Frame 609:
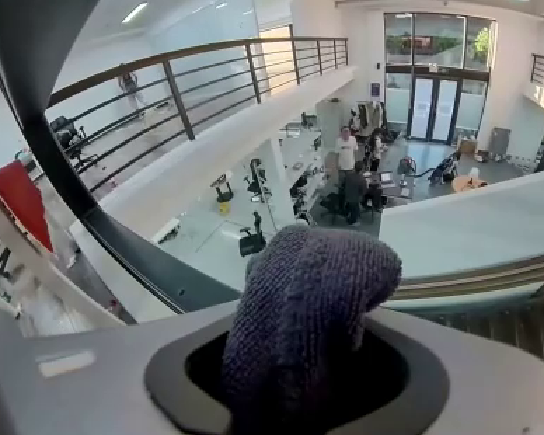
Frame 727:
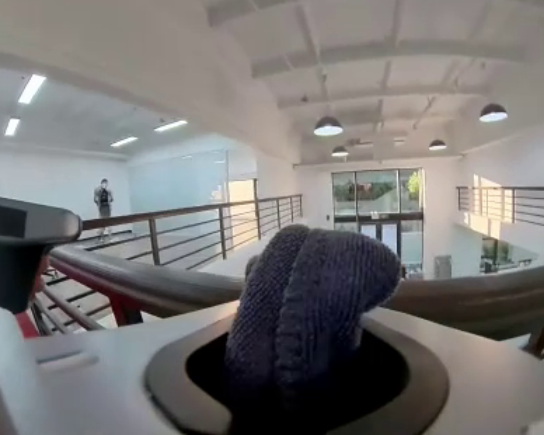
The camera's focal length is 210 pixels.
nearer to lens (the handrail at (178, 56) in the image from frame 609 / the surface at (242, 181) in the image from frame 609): the handrail at (178, 56) in the image from frame 609
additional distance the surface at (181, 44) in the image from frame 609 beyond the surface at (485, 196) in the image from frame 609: 3.68 m
